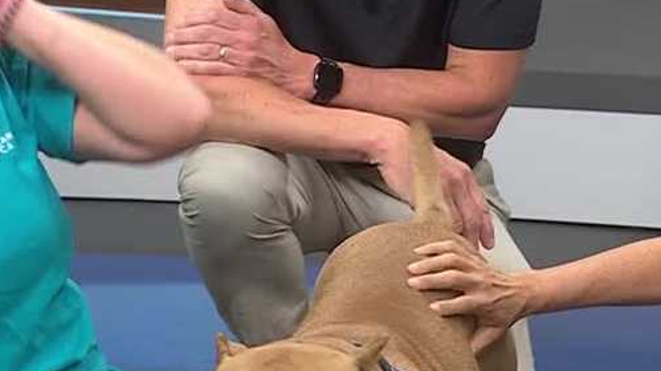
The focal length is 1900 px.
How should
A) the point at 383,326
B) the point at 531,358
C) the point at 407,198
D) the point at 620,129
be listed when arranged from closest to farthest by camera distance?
the point at 383,326 → the point at 407,198 → the point at 531,358 → the point at 620,129

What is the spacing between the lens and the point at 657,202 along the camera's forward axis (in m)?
4.97

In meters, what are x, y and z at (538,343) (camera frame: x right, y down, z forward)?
(0.45, 0.34, 4.07)

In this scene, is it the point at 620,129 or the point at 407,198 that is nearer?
the point at 407,198

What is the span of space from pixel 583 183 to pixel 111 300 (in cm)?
135

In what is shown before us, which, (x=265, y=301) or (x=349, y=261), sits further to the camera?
(x=265, y=301)

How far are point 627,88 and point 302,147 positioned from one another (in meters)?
2.45

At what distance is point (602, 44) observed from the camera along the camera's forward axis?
5.57 m

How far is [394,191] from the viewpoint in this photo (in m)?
2.93

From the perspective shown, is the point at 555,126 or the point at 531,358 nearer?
the point at 531,358

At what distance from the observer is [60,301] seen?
102 inches

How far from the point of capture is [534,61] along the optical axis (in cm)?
563

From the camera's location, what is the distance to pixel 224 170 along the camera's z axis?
3.05m

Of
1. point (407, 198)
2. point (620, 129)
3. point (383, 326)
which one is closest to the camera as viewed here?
point (383, 326)

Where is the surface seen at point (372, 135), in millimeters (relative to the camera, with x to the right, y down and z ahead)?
(66, -77, 2945)

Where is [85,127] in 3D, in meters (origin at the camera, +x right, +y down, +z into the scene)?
(-0.33, -0.08, 2.58)

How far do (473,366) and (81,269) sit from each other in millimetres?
2279

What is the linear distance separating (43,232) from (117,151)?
0.16m

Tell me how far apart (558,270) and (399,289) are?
0.69 feet

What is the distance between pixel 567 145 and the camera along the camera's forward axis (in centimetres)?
500

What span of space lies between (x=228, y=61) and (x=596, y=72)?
2.67m

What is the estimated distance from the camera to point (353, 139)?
2.97 m

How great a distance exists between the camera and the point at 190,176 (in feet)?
10.1
